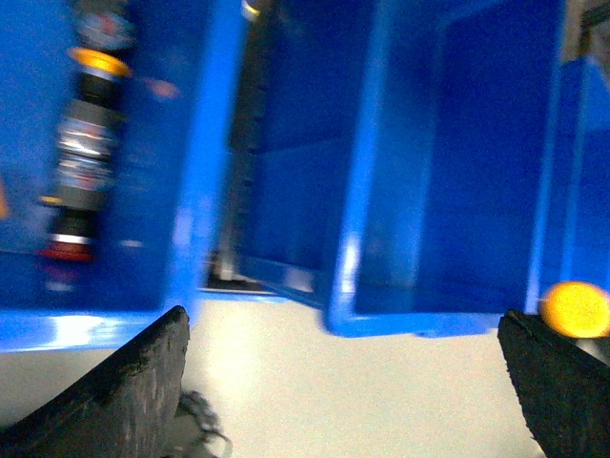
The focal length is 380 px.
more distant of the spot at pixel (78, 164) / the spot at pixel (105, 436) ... the spot at pixel (78, 164)
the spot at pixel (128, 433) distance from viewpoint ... 69 mm
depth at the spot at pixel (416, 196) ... 597 mm
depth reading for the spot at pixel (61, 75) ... 282 mm
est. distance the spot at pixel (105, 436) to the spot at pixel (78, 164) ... 264 mm
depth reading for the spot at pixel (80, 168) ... 276 mm
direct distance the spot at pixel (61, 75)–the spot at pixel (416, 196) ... 480 mm
